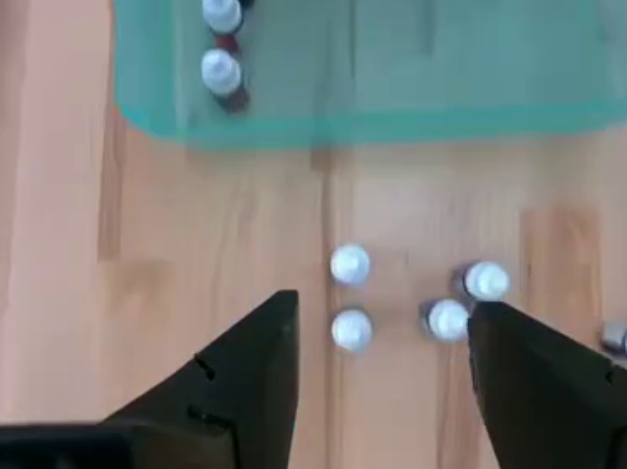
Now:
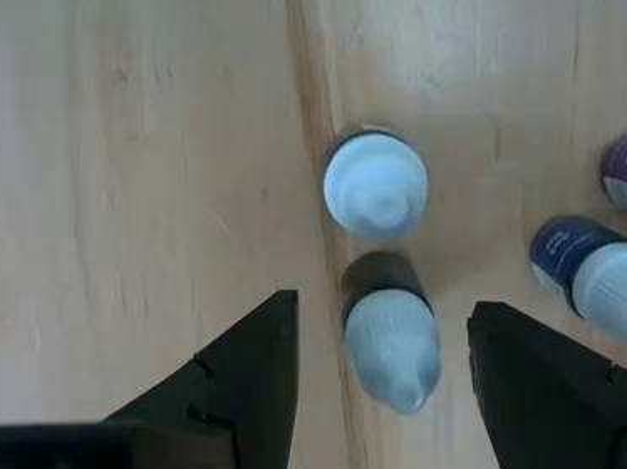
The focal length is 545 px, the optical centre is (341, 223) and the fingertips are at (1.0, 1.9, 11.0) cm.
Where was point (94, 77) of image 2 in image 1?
[238, 217]
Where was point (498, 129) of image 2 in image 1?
[407, 254]
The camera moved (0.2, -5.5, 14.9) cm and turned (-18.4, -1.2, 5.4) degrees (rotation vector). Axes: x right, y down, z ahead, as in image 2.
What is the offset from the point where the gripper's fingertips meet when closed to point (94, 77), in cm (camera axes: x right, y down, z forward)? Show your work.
Match in image 1: (238, 217)
Lens distortion: small
With the camera's turn undone = (238, 217) rotated by (18.4, 1.2, -5.4) degrees = (236, 46)
Disparity in x = 236 − 94 = 142 px
Pixels from centre = 236 − 341 = -105 px
Depth = (focal length × move right − pixels from centre × move ahead) / disparity = (545 × 0.2 − (-105) × 14.9) / 142 = (109 − (-1564.5)) / 142 = 1673.5 / 142 = 11.8 cm
Right of the camera = (x − centre x) × depth / focal length = (94 − 341) × 11.8 / 545 = -5.3 cm
Down from the camera = (y − centre y) × depth / focal length = (77 − 223) × 11.8 / 545 = -3.2 cm
Offset = (right, down, depth) − fingertips = (-5.3, -3.2, 11.8) − (1.0, 1.9, 11.0) = (-6.3, -5.1, 0.8) cm
Would closing now pinch that exact spot? no
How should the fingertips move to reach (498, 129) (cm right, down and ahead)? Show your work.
Match in image 1: (407, 254)
Lens distortion: small
With the camera's turn undone = (407, 254) rotated by (18.4, 1.2, -5.4) degrees = (416, 68)
Disparity in x = 416 − 498 = -82 px
Pixels from centre = 416 − 341 = 75 px
Depth = (focal length × move right − pixels from centre × move ahead) / disparity = (545 × 0.2 − 75 × 14.9) / (-82) = (109 − 1117.5) / (-82) = -1008.5 / (-82) = 12.3 cm
Right of the camera = (x − centre x) × depth / focal length = (498 − 341) × 12.3 / 545 = 3.5 cm
Down from the camera = (y − centre y) × depth / focal length = (129 − 223) × 12.3 / 545 = -2.1 cm
Offset = (right, down, depth) − fingertips = (3.5, -2.1, 12.3) − (1.0, 1.9, 11.0) = (2.5, -4.0, 1.3) cm
Would closing now pinch that exact spot? no
